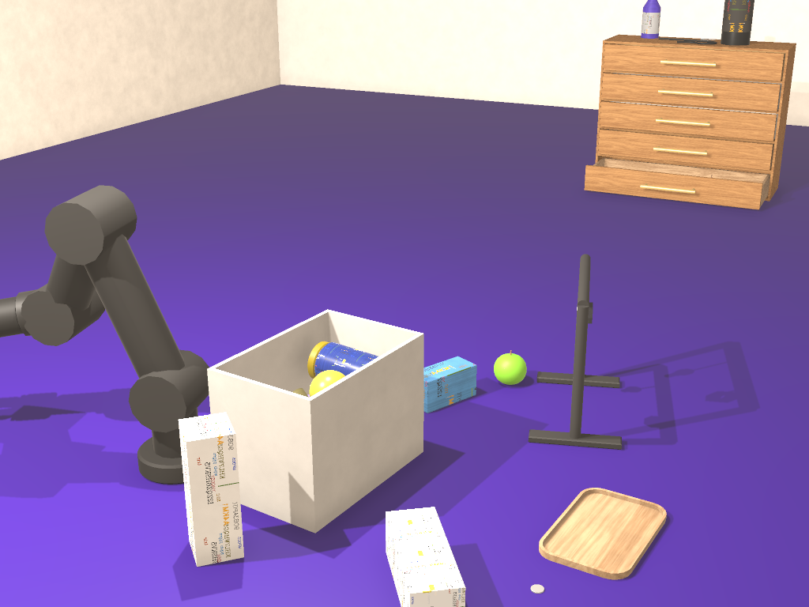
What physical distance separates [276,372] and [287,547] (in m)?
0.314

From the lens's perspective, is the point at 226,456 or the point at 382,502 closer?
the point at 226,456

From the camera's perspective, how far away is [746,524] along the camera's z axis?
1.588m

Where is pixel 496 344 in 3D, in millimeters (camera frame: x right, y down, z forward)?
(197, 87, 2241)

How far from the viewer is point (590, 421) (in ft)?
6.249

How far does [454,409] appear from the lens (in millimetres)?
1951

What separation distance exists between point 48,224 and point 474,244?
149.8 centimetres

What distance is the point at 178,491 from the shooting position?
168.3 cm

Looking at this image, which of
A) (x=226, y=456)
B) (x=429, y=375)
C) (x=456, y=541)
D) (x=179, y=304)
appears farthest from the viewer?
(x=179, y=304)

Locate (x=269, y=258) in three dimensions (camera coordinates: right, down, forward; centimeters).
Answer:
(-36.1, -11.9, 278.7)

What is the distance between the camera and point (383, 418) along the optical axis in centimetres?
166.9

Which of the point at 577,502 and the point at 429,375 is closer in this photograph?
the point at 577,502

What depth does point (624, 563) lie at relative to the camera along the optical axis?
1.489 meters

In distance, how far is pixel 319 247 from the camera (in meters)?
2.876

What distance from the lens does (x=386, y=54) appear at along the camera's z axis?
5.174 m

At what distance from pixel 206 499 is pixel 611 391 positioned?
0.886 metres

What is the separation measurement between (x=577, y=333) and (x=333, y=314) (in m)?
0.418
